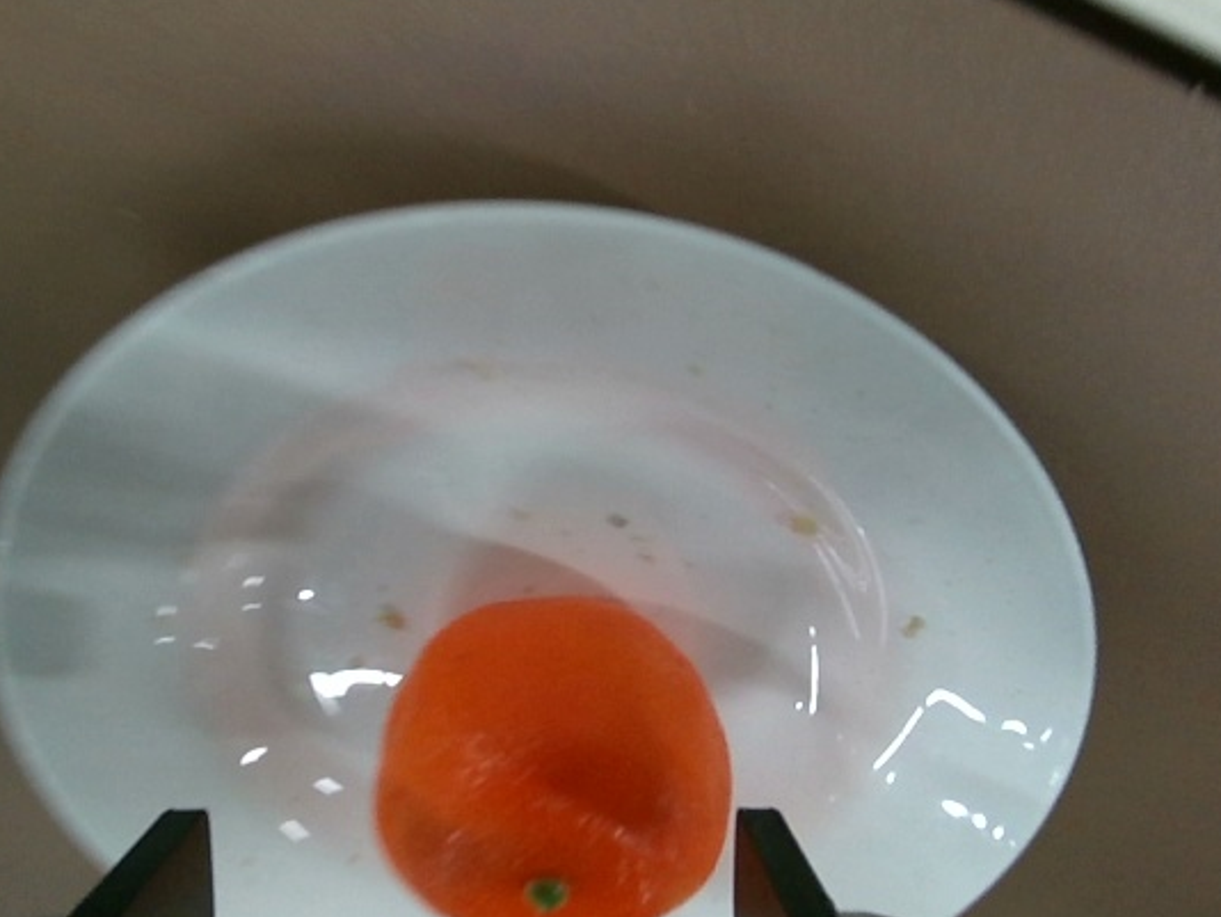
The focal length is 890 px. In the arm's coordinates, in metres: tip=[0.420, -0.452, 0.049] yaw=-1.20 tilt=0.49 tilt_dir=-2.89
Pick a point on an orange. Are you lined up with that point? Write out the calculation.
Orange: pixel (552, 769)
Spot straight below the gripper: (477, 812)
Error right in the image ≈ 0.013 m
Error up in the image ≈ 0.007 m
Image right, in the arm's axes = (cos(yaw), sin(yaw)) = (cos(-1.20), sin(-1.20)) = (0.362, -0.932)
Image up, in the arm's axes = (-sin(yaw), cos(yaw)) = (0.932, 0.362)
Move = error right × image right + error up × image up = 0.013 × (0.362, -0.932) + 0.007 × (0.932, 0.362) = (0.011, -0.010) m
New position = tip + move = (0.420, -0.452) + (0.011, -0.010) = (0.431, -0.462) m
Length of the move = √(0.011² + (-0.010)²) = 0.015 m
Lined up (within 0.02 m)? 0.015 < 0.02, so yes
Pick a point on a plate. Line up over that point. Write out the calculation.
Plate: pixel (115, 460)
Spot straight below the gripper: (477, 812)
Error right in the image ≈ -0.075 m
Error up in the image ≈ 0.052 m
Image right, in the arm's axes = (cos(yaw), sin(yaw)) = (cos(-1.20), sin(-1.20)) = (0.362, -0.932)
Image up, in the arm's axes = (-sin(yaw), cos(yaw)) = (0.932, 0.362)
Move = error right × image right + error up × image up = -0.075 × (0.362, -0.932) + 0.052 × (0.932, 0.362) = (0.021, 0.089) m
New position = tip + move = (0.420, -0.452) + (0.021, 0.089) = (0.441, -0.363) m
Length of the move = √(0.021² + 0.089²) = 0.091 m
Lined up already (within 0.02 m)? 0.091 ≥ 0.02, so no
